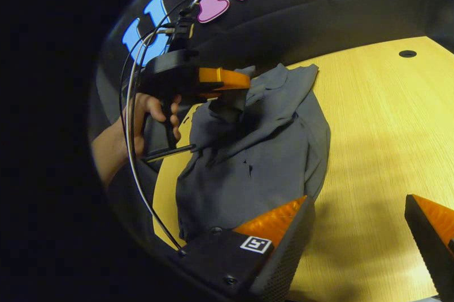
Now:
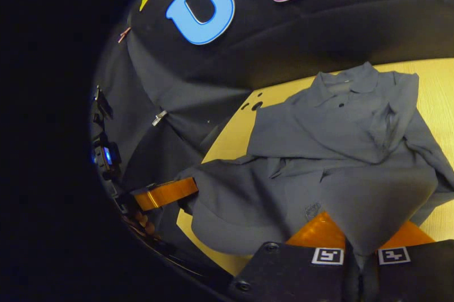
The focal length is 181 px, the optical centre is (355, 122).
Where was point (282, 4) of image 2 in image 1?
[206, 24]
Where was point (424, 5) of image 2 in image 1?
[316, 7]
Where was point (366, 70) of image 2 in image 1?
[277, 70]
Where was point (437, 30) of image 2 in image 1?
[332, 25]
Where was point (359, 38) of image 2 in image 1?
[268, 43]
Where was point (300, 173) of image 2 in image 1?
[228, 157]
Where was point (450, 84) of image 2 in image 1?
[345, 69]
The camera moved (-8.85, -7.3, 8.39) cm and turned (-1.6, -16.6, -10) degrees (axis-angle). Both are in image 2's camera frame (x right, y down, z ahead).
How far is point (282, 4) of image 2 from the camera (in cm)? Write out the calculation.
Match in image 1: (206, 24)
Lens distortion: too large to triangulate
Depth by eye ~ 33.5 cm
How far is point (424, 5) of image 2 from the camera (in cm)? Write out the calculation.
Match in image 1: (316, 7)
Lens distortion: too large to triangulate
Depth by eye ~ 32.2 cm
